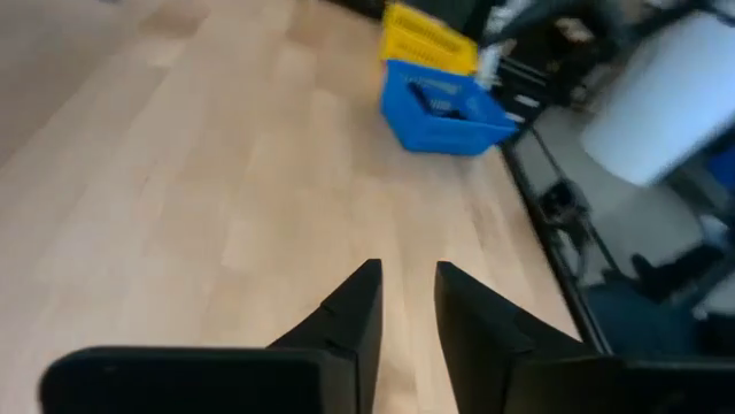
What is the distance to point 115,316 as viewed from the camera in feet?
0.650

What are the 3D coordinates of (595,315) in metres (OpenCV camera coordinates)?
(0.222, 0.102, 0.365)

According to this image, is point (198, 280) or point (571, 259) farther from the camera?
point (571, 259)

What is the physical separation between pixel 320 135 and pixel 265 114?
5.6cm

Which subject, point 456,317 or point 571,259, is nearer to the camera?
point 456,317

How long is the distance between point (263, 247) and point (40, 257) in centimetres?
12.1

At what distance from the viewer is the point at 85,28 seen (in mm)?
333

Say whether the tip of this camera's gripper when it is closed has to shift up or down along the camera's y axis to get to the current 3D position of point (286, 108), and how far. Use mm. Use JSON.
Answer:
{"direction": "up", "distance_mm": 124}

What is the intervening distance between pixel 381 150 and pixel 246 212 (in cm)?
17.2

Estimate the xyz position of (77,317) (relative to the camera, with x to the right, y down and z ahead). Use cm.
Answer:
(-15.2, 5.4, 19.1)

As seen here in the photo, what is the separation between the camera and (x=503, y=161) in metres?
0.492

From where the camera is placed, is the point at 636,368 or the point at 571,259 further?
the point at 571,259

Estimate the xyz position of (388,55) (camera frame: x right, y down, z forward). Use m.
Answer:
(0.027, -0.238, 0.564)

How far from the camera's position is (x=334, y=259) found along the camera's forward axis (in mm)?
280

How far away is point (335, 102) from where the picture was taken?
16.49 inches

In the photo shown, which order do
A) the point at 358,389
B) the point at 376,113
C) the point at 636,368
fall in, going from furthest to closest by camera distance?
the point at 376,113, the point at 358,389, the point at 636,368

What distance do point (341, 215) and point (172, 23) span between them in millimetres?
288

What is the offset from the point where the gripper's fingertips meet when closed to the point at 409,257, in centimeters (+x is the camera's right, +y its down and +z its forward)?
(2.2, 1.8, 20.2)

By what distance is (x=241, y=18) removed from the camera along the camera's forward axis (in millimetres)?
457

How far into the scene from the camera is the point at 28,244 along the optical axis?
0.203 metres

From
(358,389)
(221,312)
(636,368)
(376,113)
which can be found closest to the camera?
(636,368)

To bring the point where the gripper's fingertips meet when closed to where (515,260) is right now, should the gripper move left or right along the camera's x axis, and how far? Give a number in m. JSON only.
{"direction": "right", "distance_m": 0.133}

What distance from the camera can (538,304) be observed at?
1.112 feet

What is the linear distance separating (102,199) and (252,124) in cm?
14.0

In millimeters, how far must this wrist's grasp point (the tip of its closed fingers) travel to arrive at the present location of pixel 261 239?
179

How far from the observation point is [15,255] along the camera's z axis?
19.7 centimetres

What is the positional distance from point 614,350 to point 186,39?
52.0 cm
